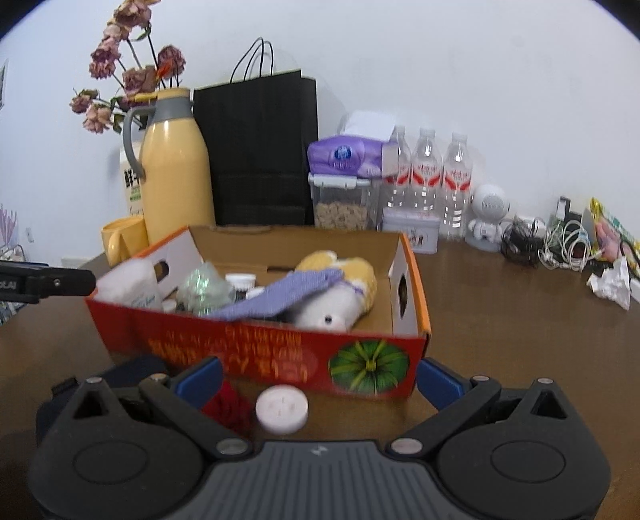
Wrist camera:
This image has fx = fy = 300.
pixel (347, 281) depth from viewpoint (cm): 29.8
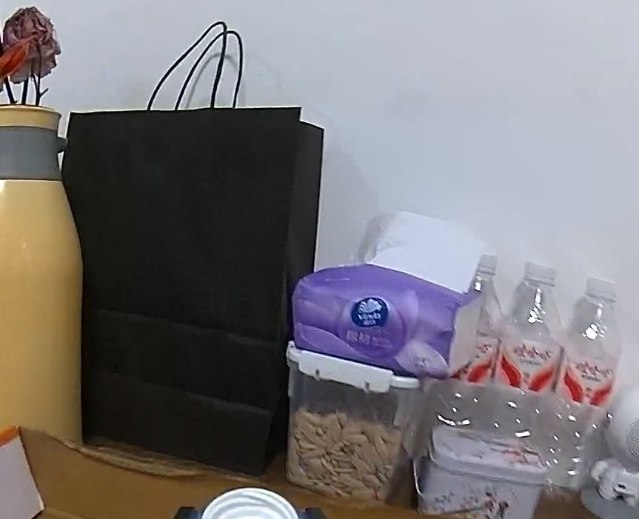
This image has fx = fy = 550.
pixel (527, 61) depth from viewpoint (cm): 52.8
